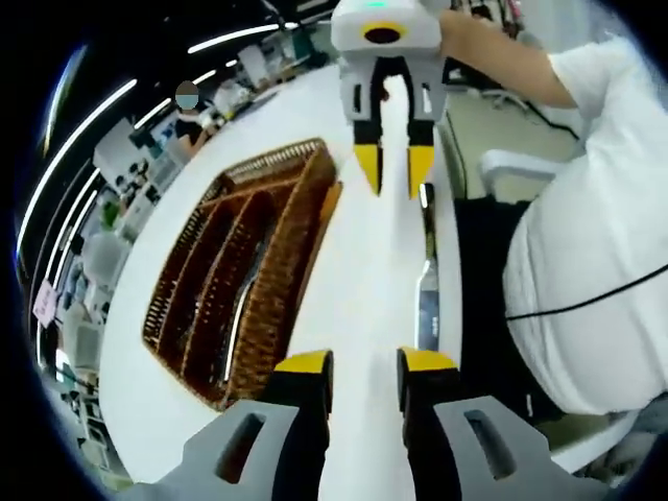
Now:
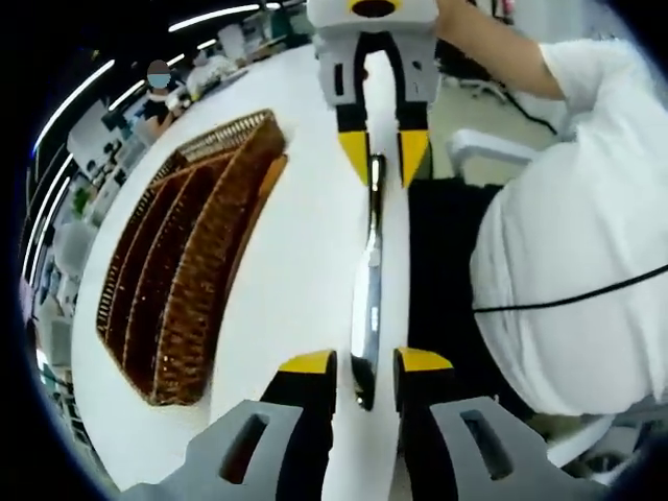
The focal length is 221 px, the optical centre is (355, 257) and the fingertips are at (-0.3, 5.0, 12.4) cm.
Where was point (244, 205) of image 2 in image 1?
[307, 228]
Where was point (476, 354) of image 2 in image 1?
[509, 359]
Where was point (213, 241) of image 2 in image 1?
[282, 261]
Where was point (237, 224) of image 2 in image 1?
[302, 246]
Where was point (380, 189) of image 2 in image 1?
[430, 214]
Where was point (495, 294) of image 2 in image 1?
[523, 303]
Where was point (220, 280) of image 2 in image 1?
[290, 297]
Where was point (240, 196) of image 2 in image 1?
[302, 220]
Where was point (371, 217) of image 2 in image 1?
[426, 242]
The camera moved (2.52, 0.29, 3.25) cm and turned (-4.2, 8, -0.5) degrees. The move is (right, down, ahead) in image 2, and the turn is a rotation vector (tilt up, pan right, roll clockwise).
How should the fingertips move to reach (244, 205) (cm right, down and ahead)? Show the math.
Same point in image 1: (307, 228)
Lens distortion: too large to triangulate
Estimated depth ≈ 19.8 cm
Right of the camera ≈ -11.2 cm
Down from the camera ≈ -5.3 cm
From the fingertips = (right, down, depth) - fingertips = (-11.2, -5.3, 19.8) - (-0.3, 5.0, 12.4) = (-10.9, -10.3, 7.4) cm
Between the fingers? no
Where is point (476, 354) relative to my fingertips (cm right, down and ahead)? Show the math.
Same point in image 1: (509, 359)
Lens distortion: too large to triangulate
Estimated depth ≈ 21.2 cm
Right of the camera ≈ 14.1 cm
Down from the camera ≈ 11.3 cm
From the fingertips = (right, down, depth) - fingertips = (14.1, 11.3, 21.2) - (-0.3, 5.0, 12.4) = (14.4, 6.3, 8.8) cm
Between the fingers? no
